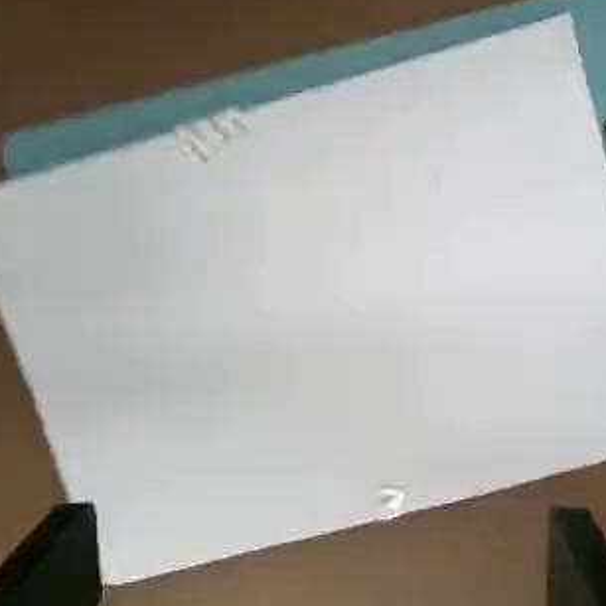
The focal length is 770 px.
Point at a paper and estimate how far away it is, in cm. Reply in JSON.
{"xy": [340, 306], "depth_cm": 36.9}
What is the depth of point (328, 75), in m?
0.355
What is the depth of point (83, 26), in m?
0.352
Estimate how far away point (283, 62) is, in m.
0.354
